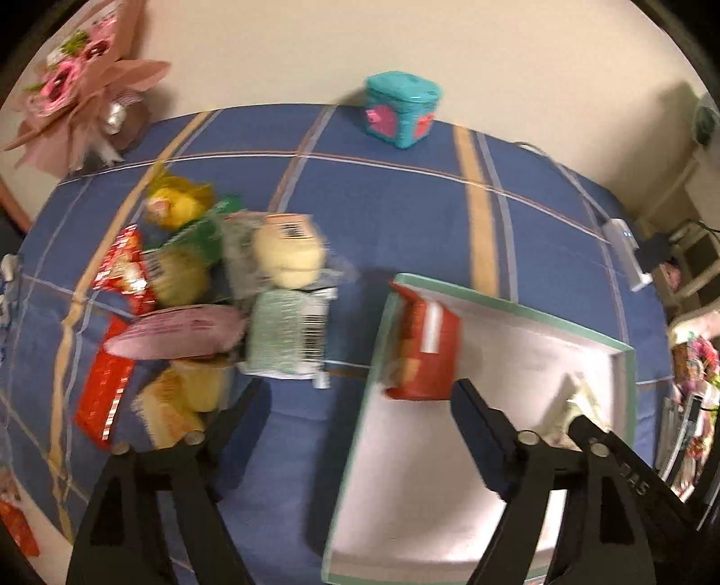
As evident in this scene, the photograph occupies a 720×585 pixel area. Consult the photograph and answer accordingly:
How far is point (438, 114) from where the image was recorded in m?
0.341

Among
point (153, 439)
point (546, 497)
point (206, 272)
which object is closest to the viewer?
point (546, 497)

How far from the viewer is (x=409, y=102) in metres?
0.238

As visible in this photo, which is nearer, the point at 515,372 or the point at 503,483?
the point at 503,483

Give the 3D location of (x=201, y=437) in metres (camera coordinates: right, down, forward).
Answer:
(-0.048, 0.039, 0.068)

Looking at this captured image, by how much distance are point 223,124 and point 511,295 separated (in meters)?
0.450

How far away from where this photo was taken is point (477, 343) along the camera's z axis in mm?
211

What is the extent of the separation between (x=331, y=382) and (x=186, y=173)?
1.018 feet

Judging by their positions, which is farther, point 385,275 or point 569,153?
point 569,153

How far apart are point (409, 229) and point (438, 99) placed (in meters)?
0.183

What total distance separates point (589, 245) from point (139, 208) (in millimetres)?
596

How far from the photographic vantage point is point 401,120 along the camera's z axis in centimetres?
26.5

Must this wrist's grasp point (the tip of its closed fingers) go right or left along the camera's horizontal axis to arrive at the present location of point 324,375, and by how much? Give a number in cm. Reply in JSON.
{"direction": "left", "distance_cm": 2.4}

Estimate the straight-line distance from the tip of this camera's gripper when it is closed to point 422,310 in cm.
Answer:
7.0

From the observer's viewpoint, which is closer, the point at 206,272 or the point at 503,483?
the point at 503,483

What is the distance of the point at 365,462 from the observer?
172 mm

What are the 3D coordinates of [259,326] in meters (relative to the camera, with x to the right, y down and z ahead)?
(-0.068, 0.011, 0.180)

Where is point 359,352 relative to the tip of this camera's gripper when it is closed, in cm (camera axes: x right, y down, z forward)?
(0.1, -0.3, 7.4)

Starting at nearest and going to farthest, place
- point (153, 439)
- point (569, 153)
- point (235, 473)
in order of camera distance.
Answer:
point (235, 473)
point (153, 439)
point (569, 153)

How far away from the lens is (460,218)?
0.262 metres

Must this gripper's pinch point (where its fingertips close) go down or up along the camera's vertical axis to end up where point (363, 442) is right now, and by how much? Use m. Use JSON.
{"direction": "down", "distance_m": 0.058}

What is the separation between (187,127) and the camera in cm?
32.0

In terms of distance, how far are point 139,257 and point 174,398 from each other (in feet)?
0.438

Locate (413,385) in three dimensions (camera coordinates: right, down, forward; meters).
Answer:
(0.034, 0.047, 0.165)

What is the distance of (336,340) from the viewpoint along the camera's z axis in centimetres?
20.6

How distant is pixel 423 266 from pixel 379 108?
0.207m

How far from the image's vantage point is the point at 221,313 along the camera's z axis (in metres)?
0.170
